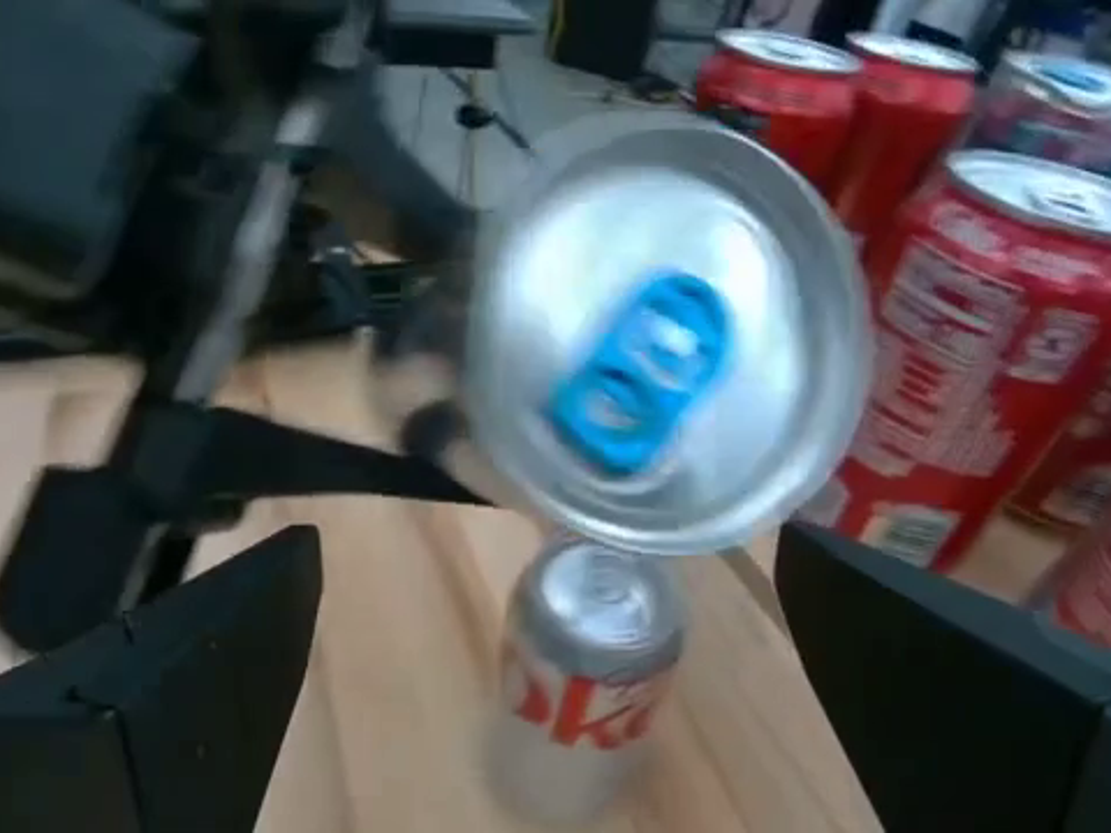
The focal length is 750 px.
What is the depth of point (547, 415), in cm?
16.3
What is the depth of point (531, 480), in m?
0.161
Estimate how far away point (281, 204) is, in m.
0.181
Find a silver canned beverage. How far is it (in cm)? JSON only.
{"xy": [598, 614], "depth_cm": 25.6}
